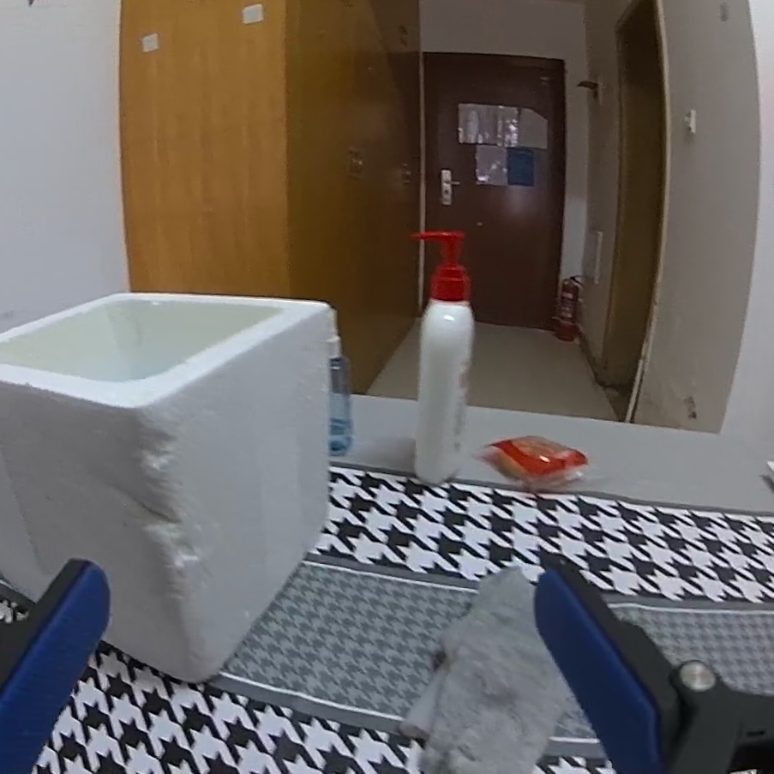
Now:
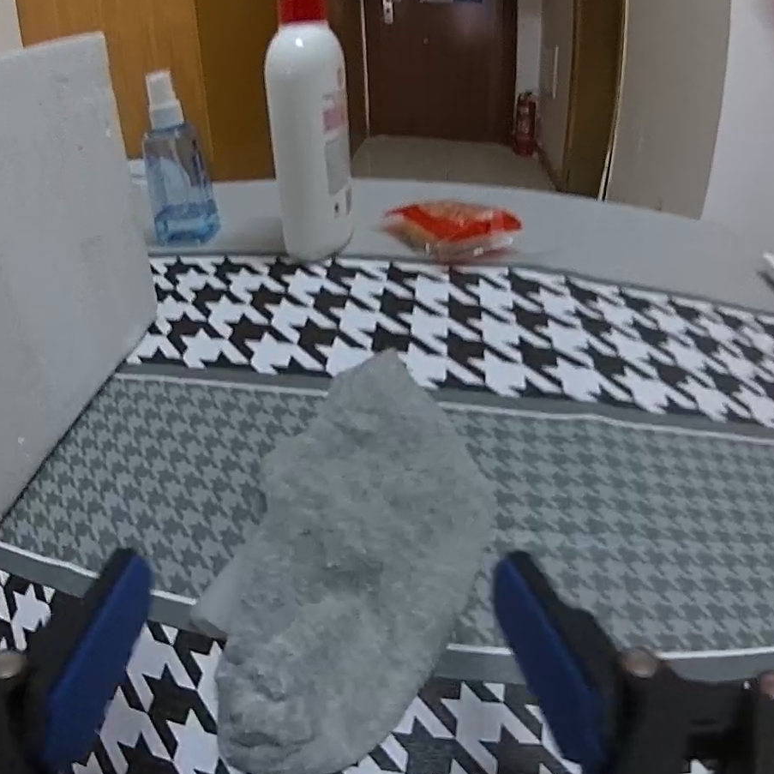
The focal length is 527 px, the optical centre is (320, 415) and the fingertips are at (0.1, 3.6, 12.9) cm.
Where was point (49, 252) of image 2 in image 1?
[286, 477]
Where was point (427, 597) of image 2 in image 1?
[545, 710]
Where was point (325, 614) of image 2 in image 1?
[486, 719]
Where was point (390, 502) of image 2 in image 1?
[522, 658]
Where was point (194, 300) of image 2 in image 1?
[350, 507]
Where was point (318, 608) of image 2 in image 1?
[480, 716]
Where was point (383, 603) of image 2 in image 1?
[518, 713]
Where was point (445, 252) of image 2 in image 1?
[534, 484]
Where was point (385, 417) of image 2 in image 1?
[519, 609]
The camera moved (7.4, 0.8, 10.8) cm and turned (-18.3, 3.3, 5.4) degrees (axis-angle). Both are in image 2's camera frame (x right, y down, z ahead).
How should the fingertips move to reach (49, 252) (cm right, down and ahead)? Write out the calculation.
In image 1: (286, 477)
Lens distortion: too large to triangulate
Depth: about 18.5 cm
Right of the camera: about -11.0 cm
Down from the camera: about -6.6 cm
Offset = (right, down, depth) - fingertips = (-11.0, -6.6, 18.5) - (0.1, 3.6, 12.9) = (-11.1, -10.2, 5.6) cm
Would the fingertips close on that exact spot? no
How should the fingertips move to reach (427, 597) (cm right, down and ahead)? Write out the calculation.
In image 1: (545, 710)
Lens distortion: too large to triangulate
Depth: about 14.1 cm
Right of the camera: about 3.0 cm
Down from the camera: about 5.2 cm
Offset = (right, down, depth) - fingertips = (3.0, 5.2, 14.1) - (0.1, 3.6, 12.9) = (2.9, 1.6, 1.2) cm
Would the fingertips close on that exact spot? maybe
